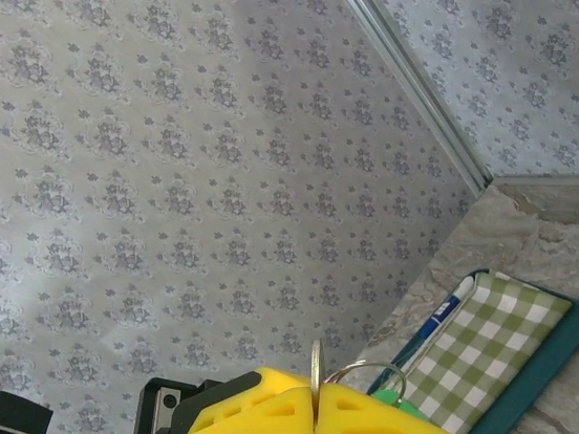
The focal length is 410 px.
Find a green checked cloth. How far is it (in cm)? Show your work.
Location: (483, 345)
Edges: (424, 413), (528, 285)
Apparent size = sqrt((528 - 424)**2 + (413 - 285)**2) = 165 px
Actual size ~ 24.0 cm
Distance from the camera = focal length * actual size / apparent size = 410 * 24.0 / 165 = 59.6 cm
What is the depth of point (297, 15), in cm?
68.2
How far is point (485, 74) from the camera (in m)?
0.685
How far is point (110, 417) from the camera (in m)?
0.648
